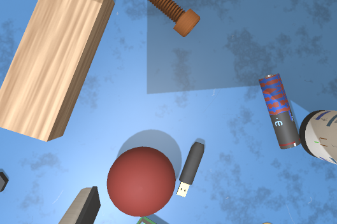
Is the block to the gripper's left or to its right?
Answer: In the photo, the block is found to the left of the gripper.
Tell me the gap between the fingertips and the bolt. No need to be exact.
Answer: The bolt lies roughly 23 cm from the fingertips.
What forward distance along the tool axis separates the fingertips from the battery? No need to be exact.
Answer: The approach depth from the fingertips to the battery is about 20 cm.
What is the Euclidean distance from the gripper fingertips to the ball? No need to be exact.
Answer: From the fingertips, the distance to the ball comes to 17 cm.
